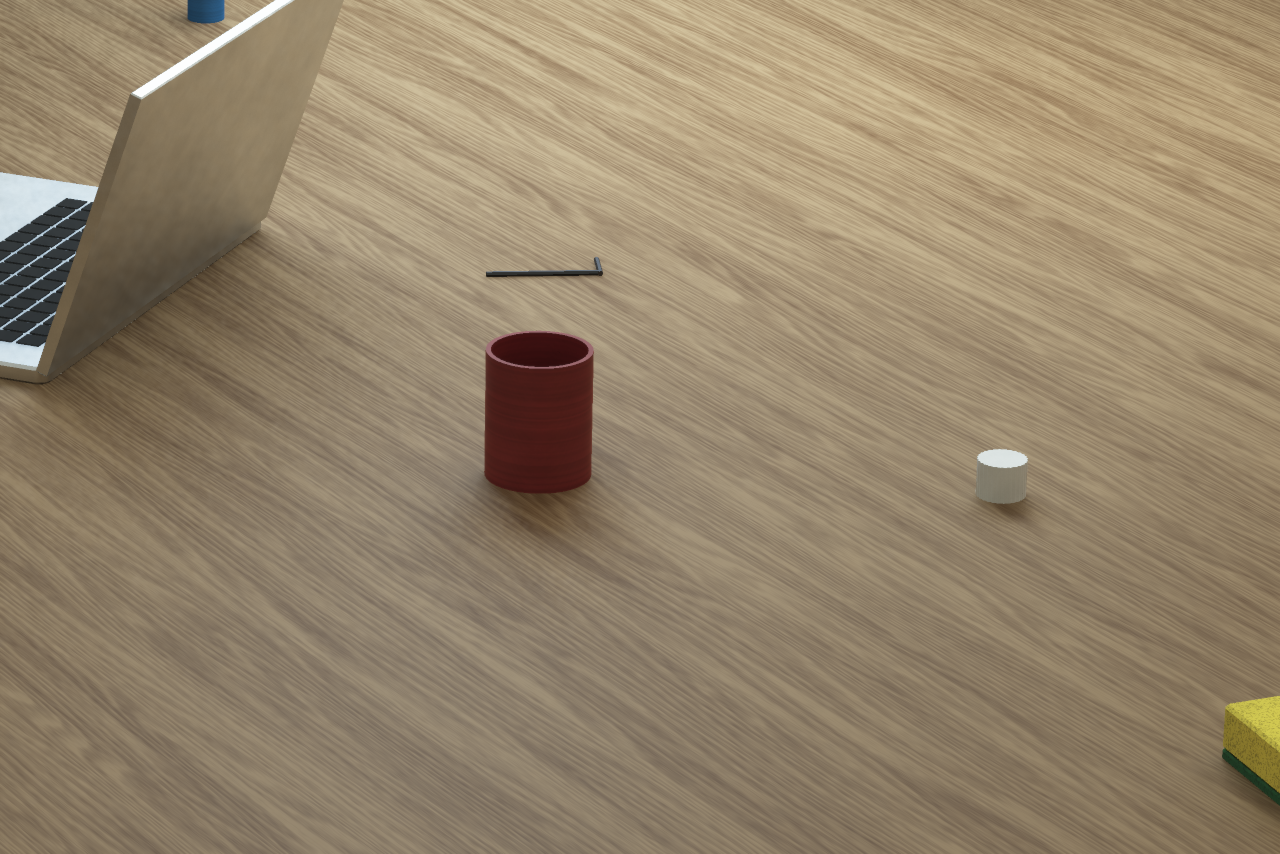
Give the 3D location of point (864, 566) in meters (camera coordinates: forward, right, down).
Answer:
(3.302, 0.131, 0.082)

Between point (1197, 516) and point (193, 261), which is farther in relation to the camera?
point (193, 261)

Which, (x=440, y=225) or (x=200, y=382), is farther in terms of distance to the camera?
(x=440, y=225)

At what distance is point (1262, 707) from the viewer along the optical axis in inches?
119.94

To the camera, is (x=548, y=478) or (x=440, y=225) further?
(x=440, y=225)

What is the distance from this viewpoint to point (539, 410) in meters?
3.376

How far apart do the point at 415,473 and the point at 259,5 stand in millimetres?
962

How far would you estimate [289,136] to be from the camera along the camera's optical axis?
3787 mm

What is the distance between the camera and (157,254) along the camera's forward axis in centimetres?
363.6

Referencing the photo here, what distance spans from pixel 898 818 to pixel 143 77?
52.68 inches

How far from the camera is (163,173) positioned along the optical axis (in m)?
3.563

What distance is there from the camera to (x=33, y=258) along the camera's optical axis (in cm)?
372.7

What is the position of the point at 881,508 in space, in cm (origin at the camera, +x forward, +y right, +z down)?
(338.6, 14.5, 4.9)

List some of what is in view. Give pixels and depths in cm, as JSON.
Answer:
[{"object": "mug", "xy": [538, 412], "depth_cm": 337.7}, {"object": "laptop", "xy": [157, 191], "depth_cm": 357.0}]

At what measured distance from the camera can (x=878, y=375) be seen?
359.5cm

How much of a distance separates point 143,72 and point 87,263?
658 millimetres

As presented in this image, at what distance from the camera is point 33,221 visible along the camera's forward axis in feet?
12.451

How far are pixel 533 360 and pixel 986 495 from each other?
0.287m
